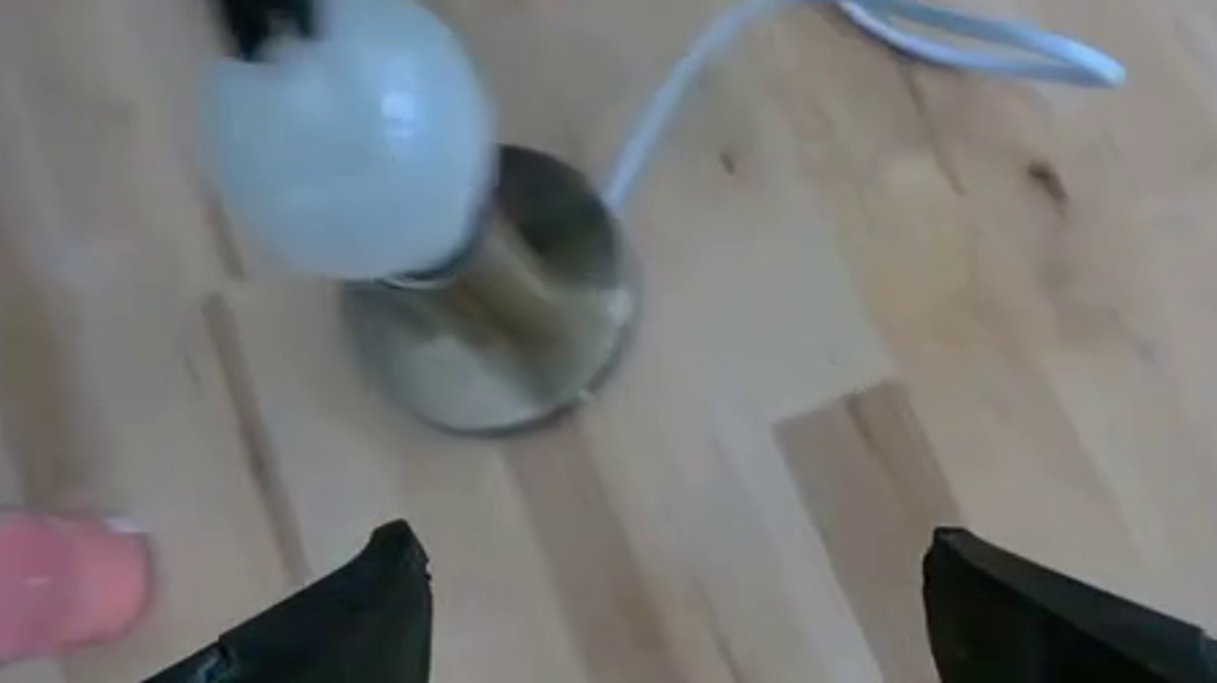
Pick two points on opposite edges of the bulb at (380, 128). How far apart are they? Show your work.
Physical size: about 5.4 cm
Opposite edges: (241, 226), (471, 65)
Size in pixels = sqrt((471 - 241)^2 + (226 - 65)^2) = 281 px
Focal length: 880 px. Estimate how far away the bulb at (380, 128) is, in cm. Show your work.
Distance = focal length * physical size / size in pixels = 880 * 5.4 / 281 = 16.9 cm
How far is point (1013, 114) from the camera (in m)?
0.29
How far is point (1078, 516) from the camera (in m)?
0.27
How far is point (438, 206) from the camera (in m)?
0.17
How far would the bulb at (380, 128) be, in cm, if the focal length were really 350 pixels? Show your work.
Distance = focal length * physical size / size in pixels = 350 * 5.4 / 281 = 6.7 cm
